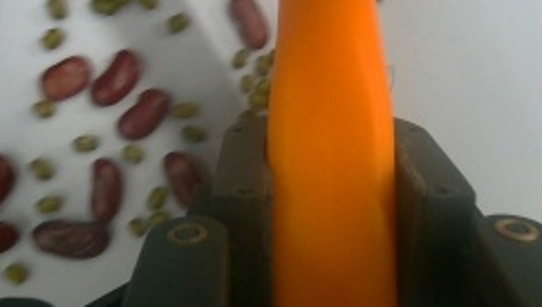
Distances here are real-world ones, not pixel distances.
Prompt: Calculate the distance from pixel (227, 182) to pixel (79, 21). Reply in plain English.
Response: About 7.2 centimeters, straight-line.

Prompt: Pixel (372, 104): less than 20 centimeters from camera?
Response: Yes.

Prompt: Say the depth of pixel (227, 182). Reply in plain English.
Response: 7.5 centimeters or so.

Prompt: Which is farther out, pixel (538, 39) or pixel (79, 21)? Reply in plain English.
Response: Pixel (538, 39) lies farther out.

Prompt: Guess how far pixel (341, 157) is from the lens. Reply in plain English.
Response: Looks like 7.4 centimeters.

Prompt: Is pixel (408, 236) located more distant from the camera compared to pixel (540, 146)?
Response: No.

